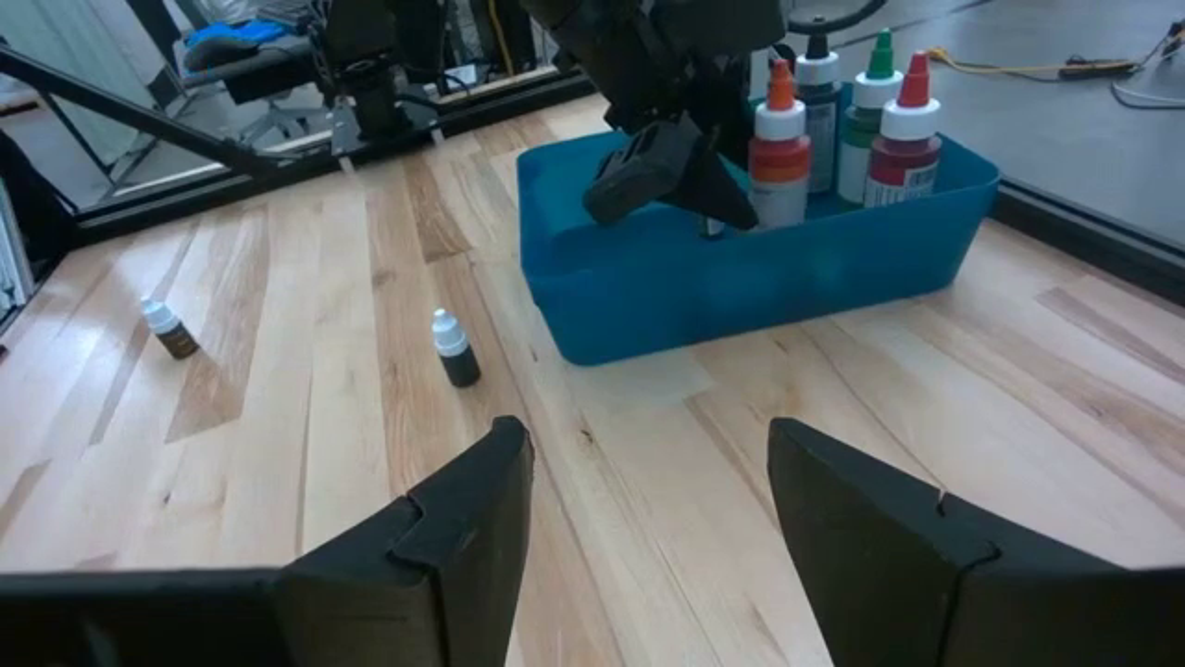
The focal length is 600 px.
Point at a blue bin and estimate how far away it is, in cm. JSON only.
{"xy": [643, 288], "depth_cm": 31.0}
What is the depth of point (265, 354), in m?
0.42
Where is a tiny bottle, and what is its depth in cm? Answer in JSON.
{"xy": [454, 349], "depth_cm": 33.7}
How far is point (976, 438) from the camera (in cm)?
26.6
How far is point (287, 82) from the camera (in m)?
1.05
